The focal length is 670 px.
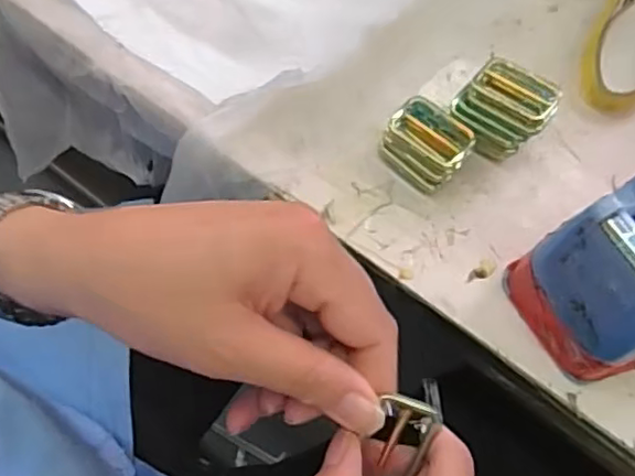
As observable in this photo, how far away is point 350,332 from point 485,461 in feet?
0.882

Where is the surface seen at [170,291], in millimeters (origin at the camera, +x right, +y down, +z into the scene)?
(-54, 20, 240)

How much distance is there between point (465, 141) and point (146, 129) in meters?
0.203

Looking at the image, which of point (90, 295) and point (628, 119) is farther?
point (628, 119)

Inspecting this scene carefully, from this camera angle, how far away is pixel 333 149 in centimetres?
39.9

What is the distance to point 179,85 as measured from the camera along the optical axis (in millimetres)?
400

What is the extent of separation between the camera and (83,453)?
305 millimetres

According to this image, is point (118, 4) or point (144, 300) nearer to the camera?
point (144, 300)

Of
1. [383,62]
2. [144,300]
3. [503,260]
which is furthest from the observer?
[383,62]

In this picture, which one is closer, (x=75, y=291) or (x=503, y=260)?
(x=75, y=291)

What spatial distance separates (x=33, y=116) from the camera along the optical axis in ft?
1.759

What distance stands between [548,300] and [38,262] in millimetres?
238

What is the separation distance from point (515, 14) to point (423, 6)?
6.1 centimetres

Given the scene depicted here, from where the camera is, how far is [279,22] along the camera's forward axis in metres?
0.413

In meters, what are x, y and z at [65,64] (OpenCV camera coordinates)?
(-0.166, -0.113, 0.439)

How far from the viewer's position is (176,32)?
0.420 metres

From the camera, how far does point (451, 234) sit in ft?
1.251

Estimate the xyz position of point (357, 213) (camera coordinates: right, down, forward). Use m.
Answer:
(0.022, -0.013, 0.385)

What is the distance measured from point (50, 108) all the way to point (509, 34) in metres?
0.353

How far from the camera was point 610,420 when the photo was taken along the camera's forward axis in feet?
1.121

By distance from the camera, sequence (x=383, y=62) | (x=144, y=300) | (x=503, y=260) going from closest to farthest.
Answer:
(x=144, y=300)
(x=503, y=260)
(x=383, y=62)

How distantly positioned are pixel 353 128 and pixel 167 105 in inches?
4.42

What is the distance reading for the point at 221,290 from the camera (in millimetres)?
242
